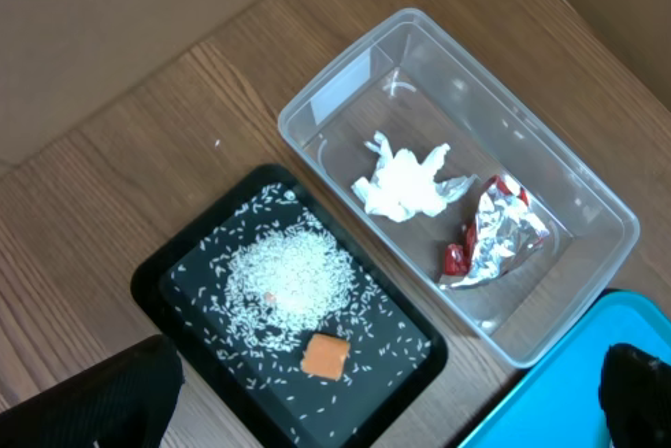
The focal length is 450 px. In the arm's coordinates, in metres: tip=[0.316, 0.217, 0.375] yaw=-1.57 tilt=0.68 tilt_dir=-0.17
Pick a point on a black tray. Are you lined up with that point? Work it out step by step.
Black tray: pixel (349, 407)
Where the gripper would land if lowered vertically: (340, 309)
Gap right in the picture ≈ 0.013 m
Gap up in the picture ≈ -0.097 m
Picture right, in the arm's axes = (cos(yaw), sin(yaw)) = (cos(-1.57), sin(-1.57)) = (0.001, -1.000)
Picture up, in the arm's axes = (-sin(yaw), cos(yaw)) = (1.000, 0.001)
Move = gap right × picture right + gap up × picture up = 0.013 × (0.001, -1.000) + (-0.097) × (1.000, 0.001) = (-0.097, -0.013) m
Goal = tip + move = (0.316, 0.217) + (-0.097, -0.013) = (0.219, 0.204) m
Distance to move = √((-0.097)² + (-0.013)²) = 0.098 m
Lined up (within 0.02 m)? 0.098 ≥ 0.02, so no
